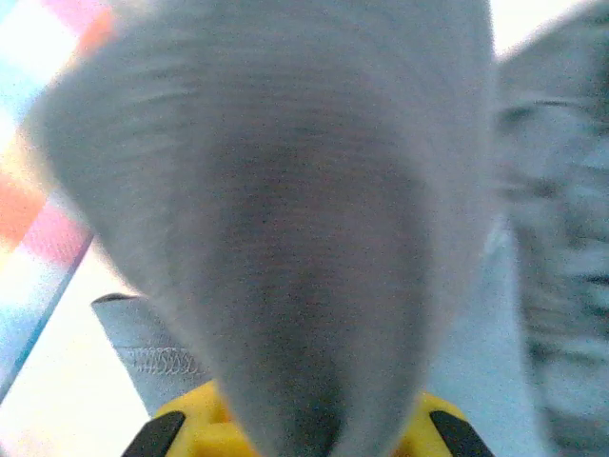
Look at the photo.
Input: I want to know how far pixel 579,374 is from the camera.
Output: 21.6 cm
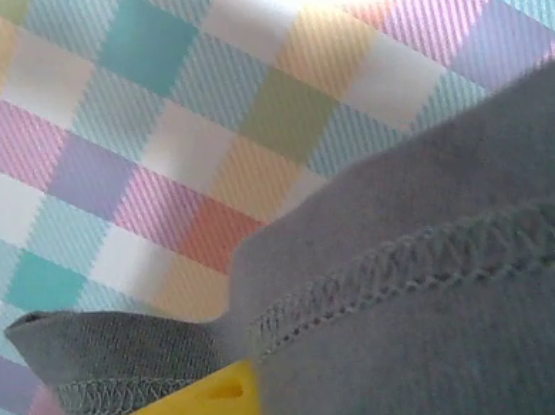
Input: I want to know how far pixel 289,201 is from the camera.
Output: 67.5 cm
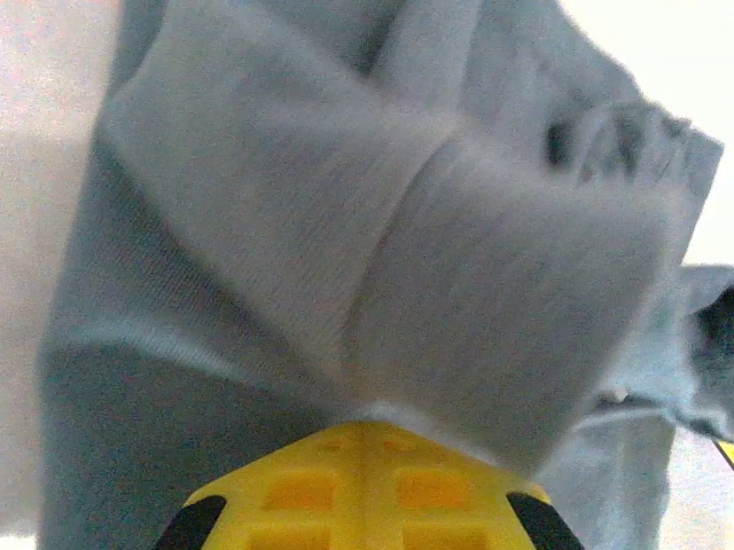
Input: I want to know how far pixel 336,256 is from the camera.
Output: 8.3 cm
